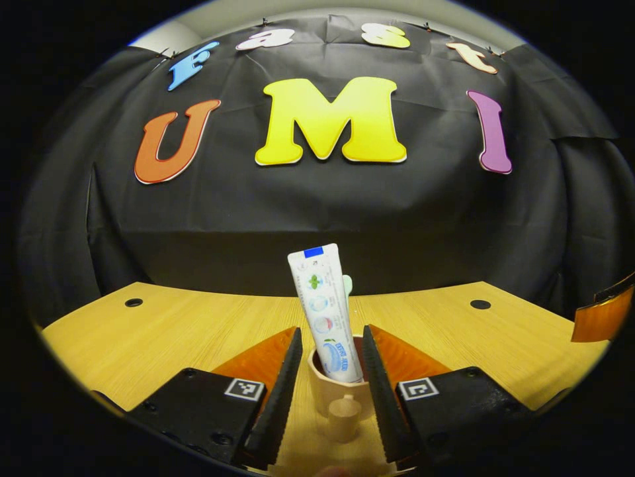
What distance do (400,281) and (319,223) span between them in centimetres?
23.3

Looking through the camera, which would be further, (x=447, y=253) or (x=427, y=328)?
(x=447, y=253)

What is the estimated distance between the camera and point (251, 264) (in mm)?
443

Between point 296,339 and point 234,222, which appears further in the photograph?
point 234,222

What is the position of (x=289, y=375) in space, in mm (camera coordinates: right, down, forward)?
(-17, 81, 87)

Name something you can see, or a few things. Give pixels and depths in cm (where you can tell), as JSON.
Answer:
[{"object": "toothbrush", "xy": [346, 283]}, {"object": "toothpaste", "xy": [327, 311], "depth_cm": 14.4}, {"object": "cup", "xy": [331, 391]}]

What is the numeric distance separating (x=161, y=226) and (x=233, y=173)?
25.1 cm

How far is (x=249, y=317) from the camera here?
368mm

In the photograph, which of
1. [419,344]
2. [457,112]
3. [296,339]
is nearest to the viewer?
[296,339]

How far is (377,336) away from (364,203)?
0.338 meters

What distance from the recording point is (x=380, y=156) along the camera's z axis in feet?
1.359

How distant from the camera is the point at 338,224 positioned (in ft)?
1.376

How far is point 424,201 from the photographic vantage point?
408 mm

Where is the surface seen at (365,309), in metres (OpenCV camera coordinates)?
(0.092, 0.159, 0.382)

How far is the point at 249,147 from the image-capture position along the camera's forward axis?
44.1cm

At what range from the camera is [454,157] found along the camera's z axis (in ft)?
1.293

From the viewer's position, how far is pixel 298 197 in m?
0.431

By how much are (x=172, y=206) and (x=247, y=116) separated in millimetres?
321
